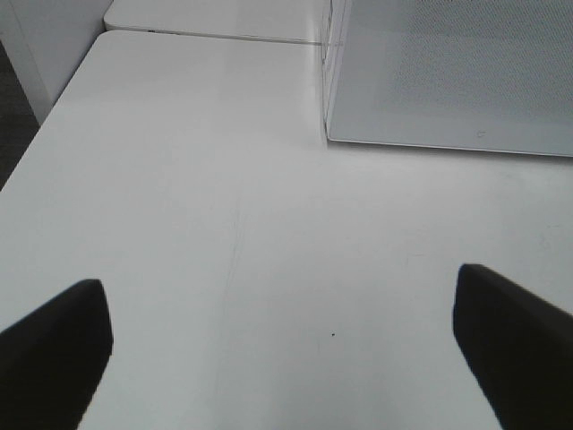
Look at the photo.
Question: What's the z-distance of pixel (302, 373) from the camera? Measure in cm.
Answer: 35.7 cm.

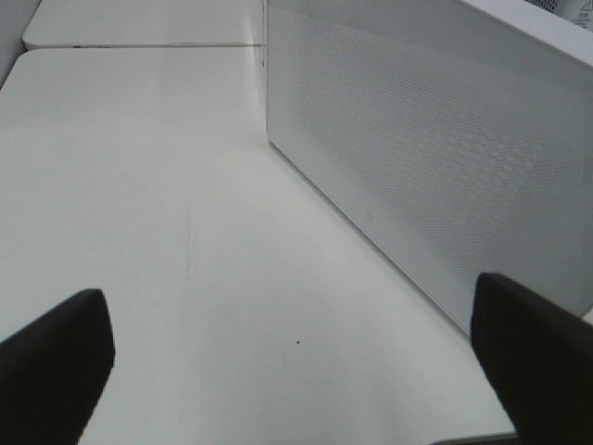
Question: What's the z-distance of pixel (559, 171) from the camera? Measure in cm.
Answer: 25.7 cm.

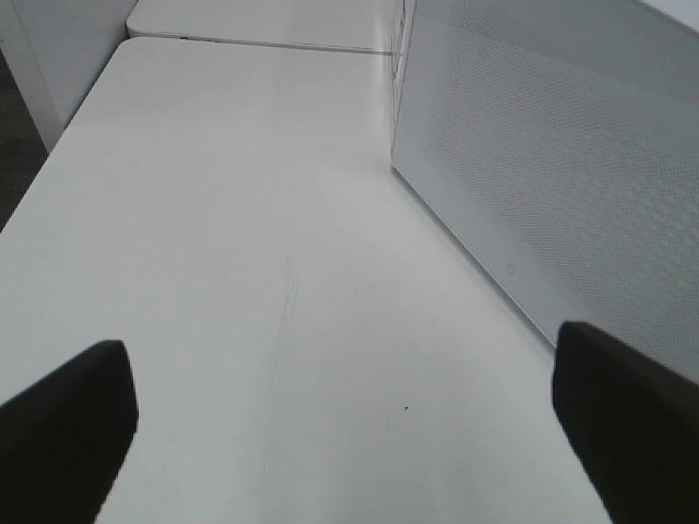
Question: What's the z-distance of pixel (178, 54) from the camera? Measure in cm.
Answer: 69.3 cm.

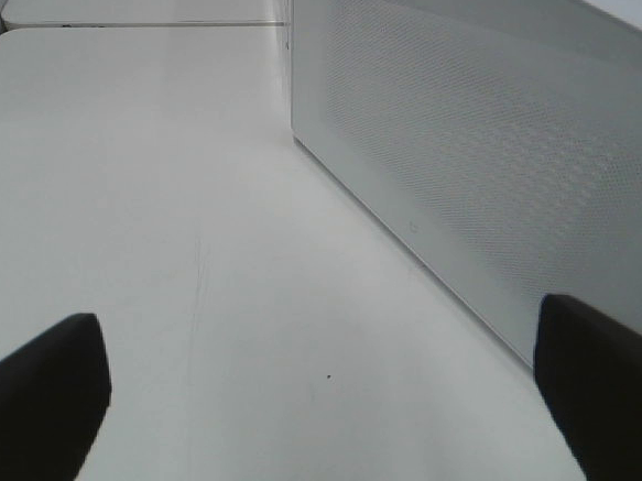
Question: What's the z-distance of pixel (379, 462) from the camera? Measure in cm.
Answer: 35.8 cm.

